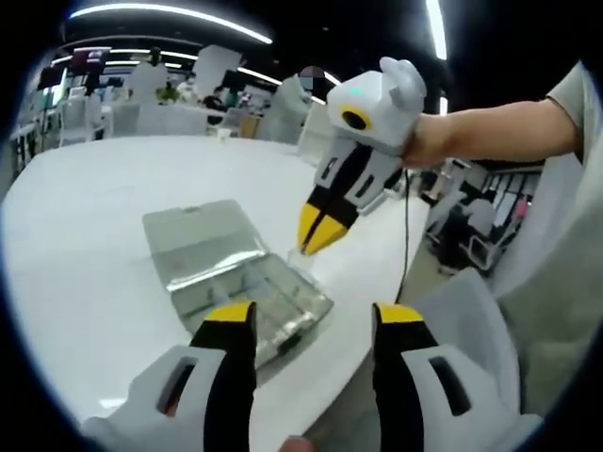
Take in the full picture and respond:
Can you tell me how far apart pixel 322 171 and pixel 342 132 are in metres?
0.046

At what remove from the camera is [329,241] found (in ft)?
0.626

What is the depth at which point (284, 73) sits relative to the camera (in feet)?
12.217

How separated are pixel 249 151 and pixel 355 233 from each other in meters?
0.738

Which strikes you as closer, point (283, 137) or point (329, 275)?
point (329, 275)

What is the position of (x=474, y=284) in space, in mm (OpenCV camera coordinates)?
(229, 93, 197)

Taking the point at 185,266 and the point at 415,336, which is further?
the point at 185,266

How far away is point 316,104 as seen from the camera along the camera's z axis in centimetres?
107.6

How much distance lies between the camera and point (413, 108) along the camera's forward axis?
0.429ft

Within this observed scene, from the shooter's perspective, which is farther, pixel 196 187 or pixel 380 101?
pixel 196 187

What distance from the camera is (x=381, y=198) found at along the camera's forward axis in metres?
0.181

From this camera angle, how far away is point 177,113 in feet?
2.662

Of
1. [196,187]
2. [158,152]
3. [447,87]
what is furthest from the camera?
[447,87]

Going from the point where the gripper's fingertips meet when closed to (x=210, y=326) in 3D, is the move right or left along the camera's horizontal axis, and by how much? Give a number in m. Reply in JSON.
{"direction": "left", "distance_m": 0.043}

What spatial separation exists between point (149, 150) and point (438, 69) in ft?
13.630

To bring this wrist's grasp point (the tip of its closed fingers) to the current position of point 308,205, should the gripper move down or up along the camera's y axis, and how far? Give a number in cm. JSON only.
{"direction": "up", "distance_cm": 6.3}

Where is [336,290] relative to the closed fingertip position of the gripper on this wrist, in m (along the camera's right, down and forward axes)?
(0.048, 0.074, 0.205)

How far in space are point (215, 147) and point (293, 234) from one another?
28.06 inches

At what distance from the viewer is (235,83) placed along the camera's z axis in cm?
306.7

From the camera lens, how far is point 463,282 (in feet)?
0.722

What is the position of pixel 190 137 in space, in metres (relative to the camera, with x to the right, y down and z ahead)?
(-0.677, -0.462, 0.919)

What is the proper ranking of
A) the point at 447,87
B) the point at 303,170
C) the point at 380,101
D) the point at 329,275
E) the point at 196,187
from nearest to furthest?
the point at 380,101 < the point at 329,275 < the point at 196,187 < the point at 303,170 < the point at 447,87

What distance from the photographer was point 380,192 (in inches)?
6.92

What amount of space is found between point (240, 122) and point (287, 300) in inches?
119.54

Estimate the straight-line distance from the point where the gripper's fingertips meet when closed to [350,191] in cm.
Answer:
10.7

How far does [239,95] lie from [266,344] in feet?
13.880

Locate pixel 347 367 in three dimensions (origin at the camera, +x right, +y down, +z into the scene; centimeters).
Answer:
(4.7, 19.2, 20.2)
